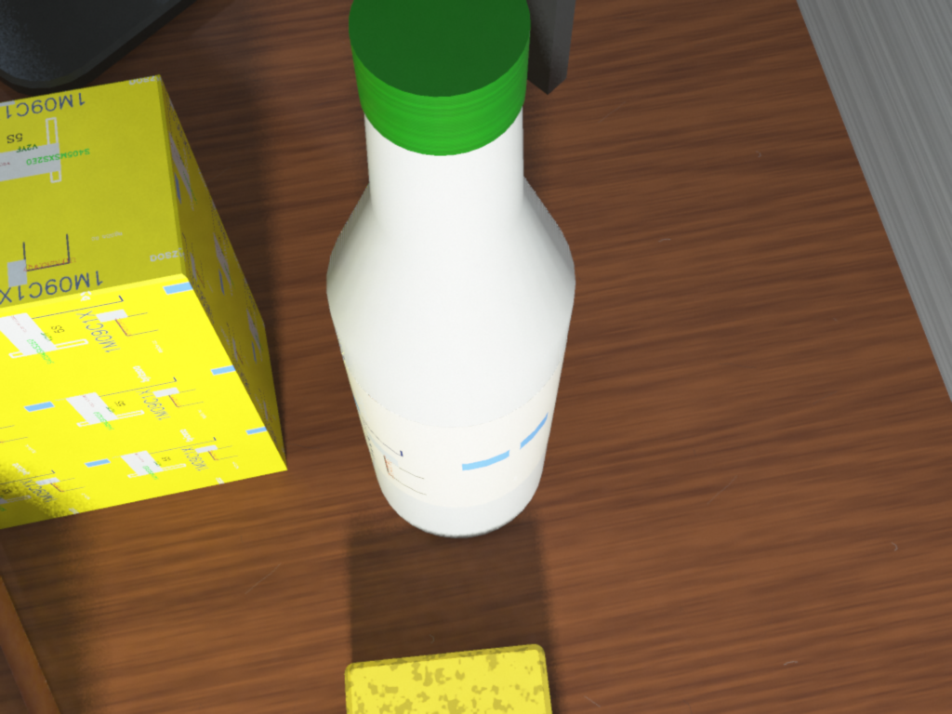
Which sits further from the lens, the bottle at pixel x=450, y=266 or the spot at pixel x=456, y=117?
the bottle at pixel x=450, y=266

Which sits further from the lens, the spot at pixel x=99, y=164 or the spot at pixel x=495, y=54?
the spot at pixel x=99, y=164

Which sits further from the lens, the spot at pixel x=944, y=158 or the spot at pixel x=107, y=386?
the spot at pixel x=944, y=158

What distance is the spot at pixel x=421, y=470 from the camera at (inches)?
12.5 inches

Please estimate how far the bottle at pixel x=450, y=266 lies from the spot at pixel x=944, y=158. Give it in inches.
9.0 inches

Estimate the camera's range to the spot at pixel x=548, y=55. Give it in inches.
11.9 inches

